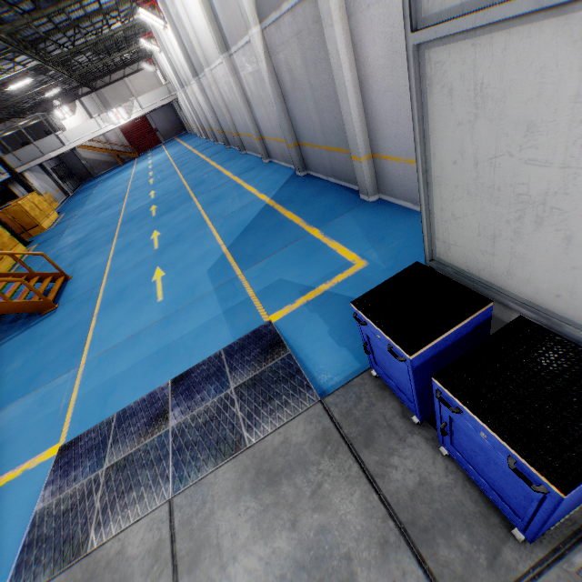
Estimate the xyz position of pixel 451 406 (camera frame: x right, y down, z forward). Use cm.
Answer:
(107, 77, 195)

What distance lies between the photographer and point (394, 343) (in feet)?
7.50

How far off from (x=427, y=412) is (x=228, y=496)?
2209 mm

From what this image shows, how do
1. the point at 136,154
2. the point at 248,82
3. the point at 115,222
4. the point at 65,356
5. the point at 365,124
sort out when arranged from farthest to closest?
the point at 136,154
the point at 115,222
the point at 248,82
the point at 65,356
the point at 365,124

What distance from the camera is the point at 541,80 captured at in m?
1.46

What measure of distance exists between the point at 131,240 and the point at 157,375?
338 inches

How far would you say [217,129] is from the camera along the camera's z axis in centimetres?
1922

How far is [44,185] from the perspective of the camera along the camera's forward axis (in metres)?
29.9

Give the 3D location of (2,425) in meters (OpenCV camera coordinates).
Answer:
(-5.66, 2.63, 5.71)

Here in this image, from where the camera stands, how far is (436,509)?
2.40 metres

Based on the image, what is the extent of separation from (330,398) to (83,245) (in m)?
15.4

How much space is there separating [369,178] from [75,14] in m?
22.2

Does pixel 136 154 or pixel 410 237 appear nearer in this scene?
pixel 410 237

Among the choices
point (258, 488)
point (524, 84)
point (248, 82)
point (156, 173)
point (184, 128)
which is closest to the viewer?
point (524, 84)

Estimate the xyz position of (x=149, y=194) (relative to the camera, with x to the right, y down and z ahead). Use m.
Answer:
(-8.56, -5.86, 17.61)

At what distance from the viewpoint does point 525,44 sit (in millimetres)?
1442

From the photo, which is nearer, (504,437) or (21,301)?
(504,437)

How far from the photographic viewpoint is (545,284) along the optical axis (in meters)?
2.04

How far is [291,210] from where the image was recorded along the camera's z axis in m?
8.41

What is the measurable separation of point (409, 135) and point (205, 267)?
547cm

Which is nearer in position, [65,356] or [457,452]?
[457,452]

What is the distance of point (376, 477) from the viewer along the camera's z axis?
271 cm

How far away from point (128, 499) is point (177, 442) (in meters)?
0.75
